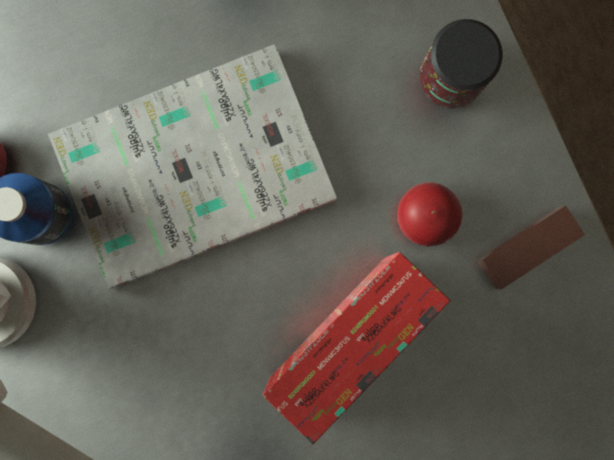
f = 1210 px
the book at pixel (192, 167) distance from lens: 119.4 cm.
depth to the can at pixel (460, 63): 110.6 cm.
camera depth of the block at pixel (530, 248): 117.9 cm.
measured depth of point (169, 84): 122.8 cm.
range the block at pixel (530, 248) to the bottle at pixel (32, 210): 47.6 cm.
